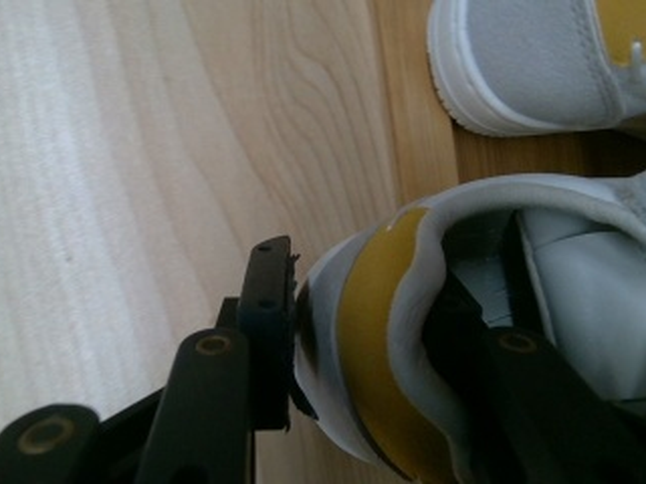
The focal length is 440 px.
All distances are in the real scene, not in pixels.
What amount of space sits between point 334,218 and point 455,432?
0.089 metres

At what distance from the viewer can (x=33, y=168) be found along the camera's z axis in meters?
0.130

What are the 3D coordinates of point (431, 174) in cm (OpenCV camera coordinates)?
(3.6, -2.3, 15.0)

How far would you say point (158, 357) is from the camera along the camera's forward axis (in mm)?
138

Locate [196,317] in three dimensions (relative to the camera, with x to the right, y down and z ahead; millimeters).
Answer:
(-41, 25, 140)

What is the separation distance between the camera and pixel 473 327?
0.077m

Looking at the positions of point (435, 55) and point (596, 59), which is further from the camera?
point (435, 55)

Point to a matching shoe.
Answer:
(560, 61)

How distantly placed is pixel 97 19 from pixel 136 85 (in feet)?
0.076

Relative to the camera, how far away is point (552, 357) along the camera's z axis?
0.067 meters

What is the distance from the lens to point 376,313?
0.075m

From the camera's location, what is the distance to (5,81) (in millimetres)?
128

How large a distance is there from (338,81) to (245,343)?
4.18 inches

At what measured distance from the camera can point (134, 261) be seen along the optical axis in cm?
13.6

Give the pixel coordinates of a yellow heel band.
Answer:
[376, 323]

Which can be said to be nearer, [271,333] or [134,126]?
[271,333]

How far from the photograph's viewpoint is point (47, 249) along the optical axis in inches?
5.16

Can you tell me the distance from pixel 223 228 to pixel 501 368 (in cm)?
9.9

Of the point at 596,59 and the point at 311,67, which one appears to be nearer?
the point at 596,59
